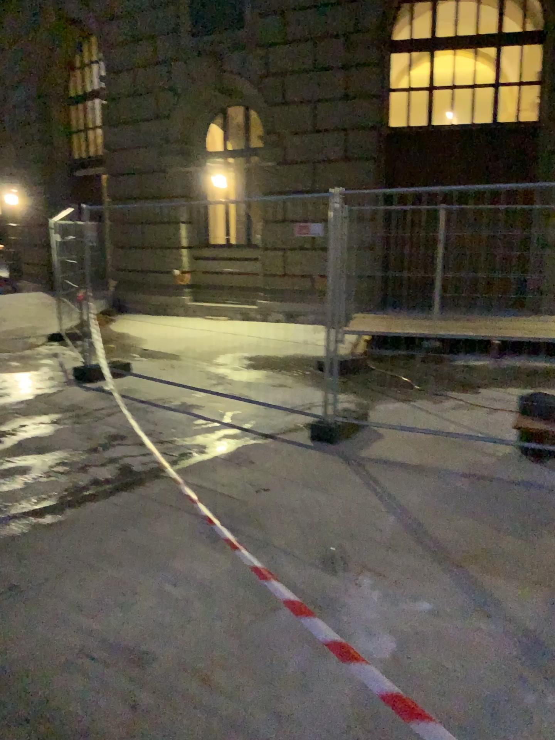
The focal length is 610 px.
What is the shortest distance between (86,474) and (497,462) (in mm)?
2868

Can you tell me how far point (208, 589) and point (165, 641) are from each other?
0.41 meters

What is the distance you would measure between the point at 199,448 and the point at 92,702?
8.97 feet

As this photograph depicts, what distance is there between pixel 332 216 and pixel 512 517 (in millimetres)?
2473

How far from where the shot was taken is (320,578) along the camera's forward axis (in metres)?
2.88

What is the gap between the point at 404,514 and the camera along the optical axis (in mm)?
3588

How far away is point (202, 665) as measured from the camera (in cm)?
226

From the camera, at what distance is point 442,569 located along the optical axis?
2.97 m

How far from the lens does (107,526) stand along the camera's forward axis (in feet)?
11.1

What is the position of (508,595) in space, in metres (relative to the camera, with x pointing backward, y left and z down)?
(-2.76, -1.04, 1.05)

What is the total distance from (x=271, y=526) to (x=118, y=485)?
3.72ft

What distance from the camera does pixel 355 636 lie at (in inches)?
95.9

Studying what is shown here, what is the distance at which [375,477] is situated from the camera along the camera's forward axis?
4172mm

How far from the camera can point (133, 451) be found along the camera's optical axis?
4633mm

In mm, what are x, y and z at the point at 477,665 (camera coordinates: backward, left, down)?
(-2281, -744, 1124)

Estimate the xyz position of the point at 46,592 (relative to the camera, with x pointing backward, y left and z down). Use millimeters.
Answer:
(-2738, 1024, 1027)

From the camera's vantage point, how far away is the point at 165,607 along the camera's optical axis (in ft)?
8.63

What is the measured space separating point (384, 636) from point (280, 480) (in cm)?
176
